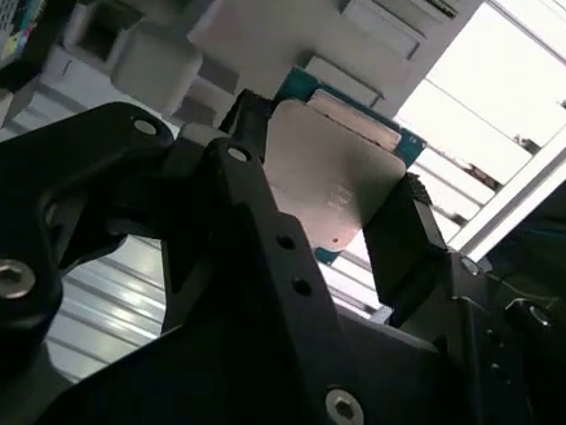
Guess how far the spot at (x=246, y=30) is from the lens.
12.8 inches.
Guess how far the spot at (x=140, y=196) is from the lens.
4.1 inches.
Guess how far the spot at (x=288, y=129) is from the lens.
5.6 inches.
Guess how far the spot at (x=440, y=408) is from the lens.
3.3 inches.
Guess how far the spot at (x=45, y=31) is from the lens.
12.5 inches.
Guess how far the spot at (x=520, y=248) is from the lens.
54.3 inches.
